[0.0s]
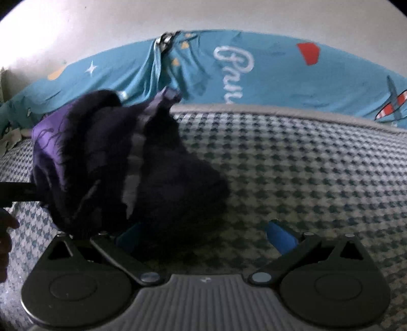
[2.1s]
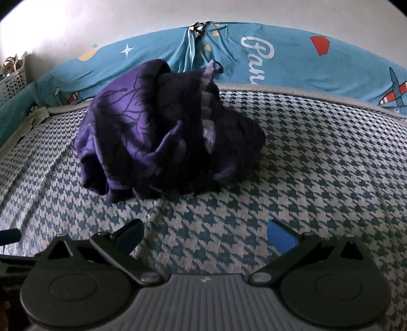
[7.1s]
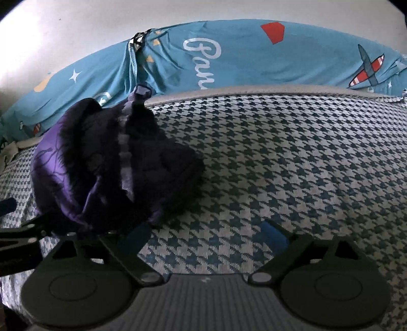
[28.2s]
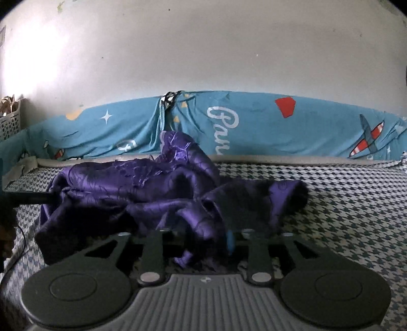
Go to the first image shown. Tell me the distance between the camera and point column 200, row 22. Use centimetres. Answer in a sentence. The image puts point column 200, row 22 at a depth of 35.9 cm.
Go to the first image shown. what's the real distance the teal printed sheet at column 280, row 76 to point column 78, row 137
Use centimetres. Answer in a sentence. Going straight from the teal printed sheet at column 280, row 76 to point column 78, row 137 covers 38.4 cm.
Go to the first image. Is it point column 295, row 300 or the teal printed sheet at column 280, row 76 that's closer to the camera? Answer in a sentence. Comparing how far point column 295, row 300 and the teal printed sheet at column 280, row 76 are from the camera, the nearer is point column 295, row 300.
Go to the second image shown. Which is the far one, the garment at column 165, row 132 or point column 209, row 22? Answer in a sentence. For the garment at column 165, row 132 versus point column 209, row 22, the deeper object is point column 209, row 22.
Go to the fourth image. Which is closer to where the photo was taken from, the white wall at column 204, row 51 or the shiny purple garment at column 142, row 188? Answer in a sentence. Between the white wall at column 204, row 51 and the shiny purple garment at column 142, row 188, the one closer to the camera is the shiny purple garment.
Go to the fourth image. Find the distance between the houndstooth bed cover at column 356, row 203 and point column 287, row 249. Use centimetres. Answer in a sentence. The Euclidean distance from the houndstooth bed cover at column 356, row 203 to point column 287, row 249 measures 35.4 cm.
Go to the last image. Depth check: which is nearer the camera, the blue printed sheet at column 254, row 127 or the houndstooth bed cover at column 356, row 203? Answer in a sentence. Of the blue printed sheet at column 254, row 127 and the houndstooth bed cover at column 356, row 203, nearest the camera position is the houndstooth bed cover.
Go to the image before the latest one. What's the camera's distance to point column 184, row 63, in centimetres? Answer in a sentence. Measured from the camera, point column 184, row 63 is 37.9 cm away.
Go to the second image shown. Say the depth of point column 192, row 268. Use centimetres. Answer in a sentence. Along the camera's viewing axis, point column 192, row 268 is 17.1 cm out.
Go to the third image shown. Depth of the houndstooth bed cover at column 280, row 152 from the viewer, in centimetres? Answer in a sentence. The distance between the camera and the houndstooth bed cover at column 280, row 152 comes out to 27.1 cm.
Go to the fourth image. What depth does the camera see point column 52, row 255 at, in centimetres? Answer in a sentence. The depth at point column 52, row 255 is 20.9 cm.
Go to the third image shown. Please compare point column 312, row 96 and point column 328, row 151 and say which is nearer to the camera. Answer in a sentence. For point column 312, row 96 versus point column 328, row 151, closer to the camera is point column 328, row 151.
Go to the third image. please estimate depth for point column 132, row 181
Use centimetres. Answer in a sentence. The distance between the lens and point column 132, row 181 is 17.5 cm.
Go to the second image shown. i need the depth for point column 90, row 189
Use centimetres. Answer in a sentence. Along the camera's viewing axis, point column 90, row 189 is 22.6 cm out.
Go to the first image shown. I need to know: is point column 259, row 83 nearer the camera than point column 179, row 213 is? no
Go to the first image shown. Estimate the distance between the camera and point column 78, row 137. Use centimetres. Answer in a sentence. Measured from the camera, point column 78, row 137 is 13.5 cm away.
